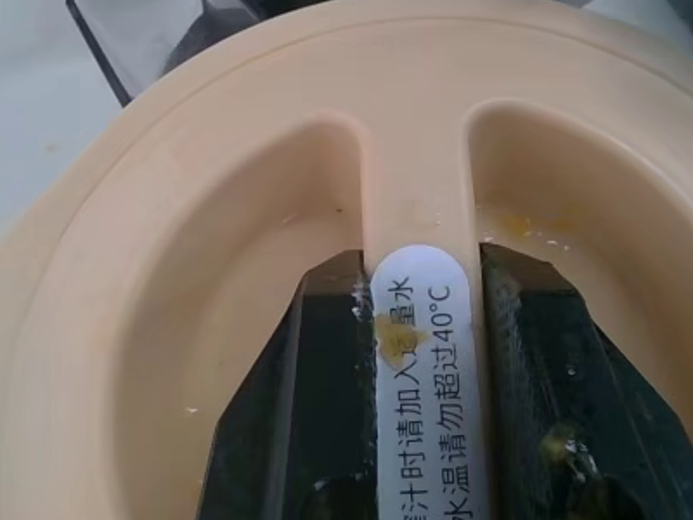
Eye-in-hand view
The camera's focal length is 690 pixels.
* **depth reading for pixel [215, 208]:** 11.1cm.
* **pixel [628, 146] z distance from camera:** 10.5cm.
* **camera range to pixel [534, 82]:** 11.2cm.
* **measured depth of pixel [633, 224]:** 10.9cm.
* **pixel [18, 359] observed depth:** 9.8cm.
